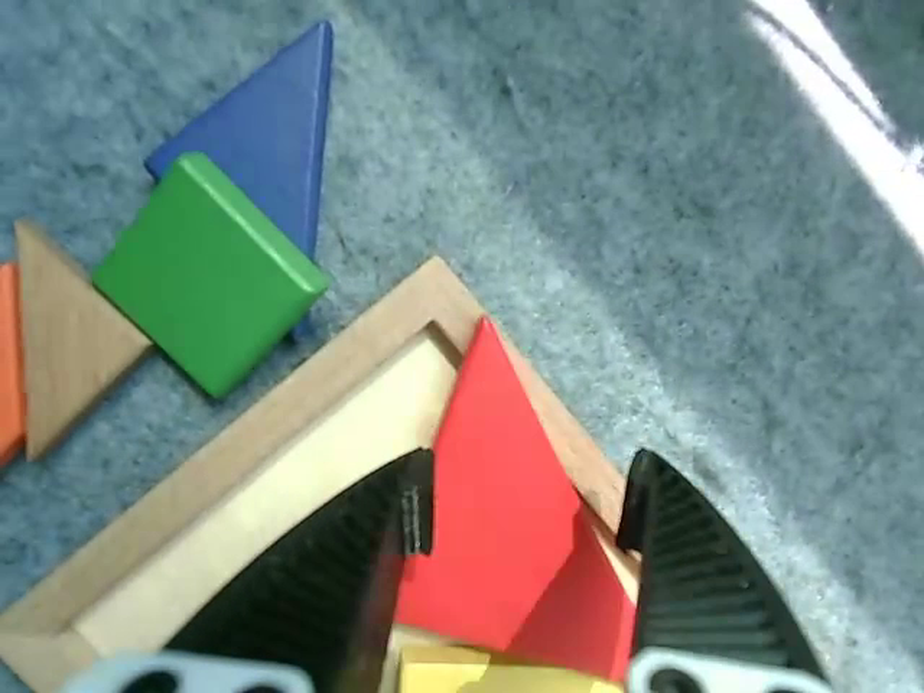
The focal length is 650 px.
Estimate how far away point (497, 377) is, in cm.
13.8
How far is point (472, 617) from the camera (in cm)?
14.0
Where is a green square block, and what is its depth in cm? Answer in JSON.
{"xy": [211, 275], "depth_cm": 12.4}
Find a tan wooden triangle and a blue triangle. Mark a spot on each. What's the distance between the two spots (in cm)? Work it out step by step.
Tan wooden triangle: pixel (67, 340), depth: about 12.9 cm
Blue triangle: pixel (260, 121), depth: about 13.1 cm
Difference in the image plane: about 5.7 cm
Depth difference = 13.1 - 12.9 = 0.2 cm
Total distance = sqrt(difference in the image plane^2 + depth difference^2) = sqrt(5.7^2 + 0.2^2) = 5.7 cm
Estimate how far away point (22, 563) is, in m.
0.14
